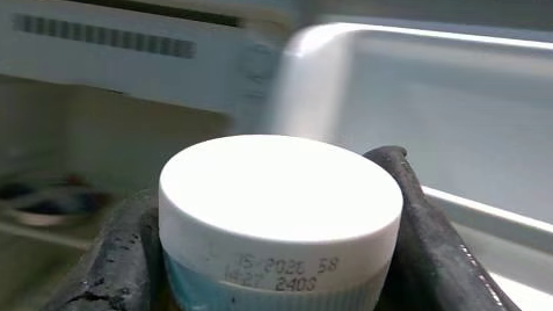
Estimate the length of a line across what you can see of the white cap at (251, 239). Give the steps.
Actual size ≈ 3.3 cm
Edges: (161, 233), (392, 249)
Apparent size = √((392 − 161)² + (249 − 233)²) = 232 px
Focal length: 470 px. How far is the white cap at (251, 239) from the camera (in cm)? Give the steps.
Depth = focal length × actual size ÷ apparent size = 470 × 3.3 ÷ 232 = 6.7 cm
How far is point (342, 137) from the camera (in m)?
0.315
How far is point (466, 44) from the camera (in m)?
0.275
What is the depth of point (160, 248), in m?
0.072
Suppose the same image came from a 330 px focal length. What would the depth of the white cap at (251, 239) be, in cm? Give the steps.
Depth = focal length × actual size ÷ apparent size = 330 × 3.3 ÷ 232 = 4.7 cm
